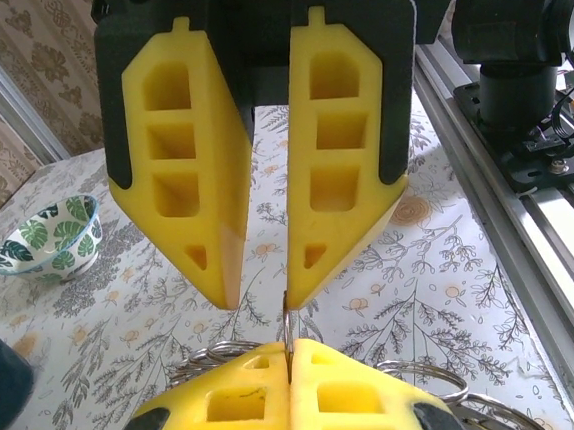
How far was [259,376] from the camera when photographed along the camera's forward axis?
2.90 inches

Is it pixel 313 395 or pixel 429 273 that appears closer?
pixel 313 395

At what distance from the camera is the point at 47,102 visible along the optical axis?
743 millimetres

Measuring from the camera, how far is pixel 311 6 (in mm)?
84

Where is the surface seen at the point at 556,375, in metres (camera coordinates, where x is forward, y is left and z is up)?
(0.218, -0.152, -0.091)

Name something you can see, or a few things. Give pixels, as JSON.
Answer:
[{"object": "keyring", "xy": [288, 329]}]

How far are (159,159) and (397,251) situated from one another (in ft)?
0.858

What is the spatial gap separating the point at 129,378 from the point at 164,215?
272mm

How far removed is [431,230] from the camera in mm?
325

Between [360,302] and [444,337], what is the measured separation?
0.210 feet

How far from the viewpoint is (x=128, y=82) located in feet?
0.287

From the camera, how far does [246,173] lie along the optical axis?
4.98 inches

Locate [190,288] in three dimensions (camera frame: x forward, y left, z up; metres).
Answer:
(0.365, 0.091, -0.069)

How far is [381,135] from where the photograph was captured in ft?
0.274

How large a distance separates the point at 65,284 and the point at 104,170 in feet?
0.878

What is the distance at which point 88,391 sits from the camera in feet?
1.021

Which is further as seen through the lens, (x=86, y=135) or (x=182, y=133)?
(x=86, y=135)

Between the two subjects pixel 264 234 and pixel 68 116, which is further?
pixel 68 116
